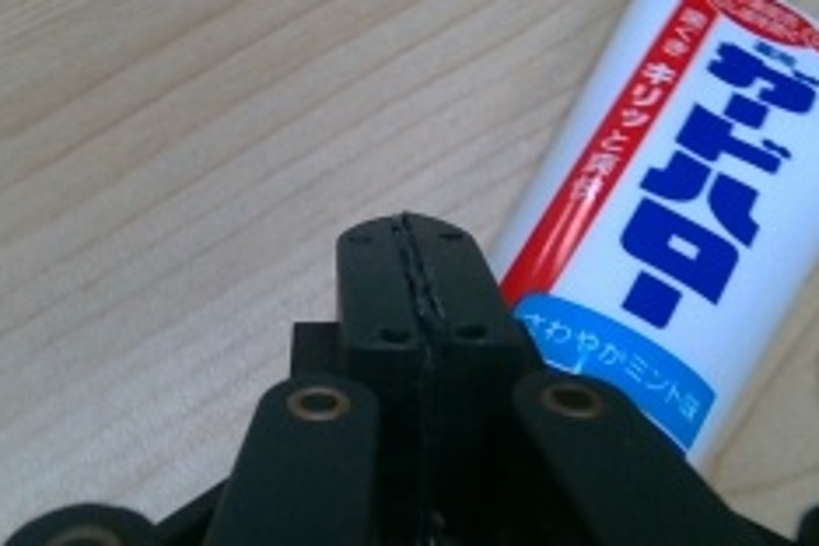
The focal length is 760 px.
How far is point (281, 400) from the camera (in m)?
0.072
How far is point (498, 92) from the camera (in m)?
0.158
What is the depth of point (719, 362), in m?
0.127
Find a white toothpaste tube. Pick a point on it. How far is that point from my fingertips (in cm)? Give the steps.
Where the fingertips would meet: at (383, 288), depth ≈ 11.4 cm
White toothpaste tube: at (736, 113), depth ≈ 13.9 cm
Forward = object depth - fingertip depth = 13.9 - 11.4 = 2.5 cm
Right of the fingertips ≈ 6.7 cm
Down from the fingertips ≈ -3.0 cm
Total distance = √(forward² + right² + down²) = √(2.5² + 6.7² + (-3.0)²) = 7.8 cm
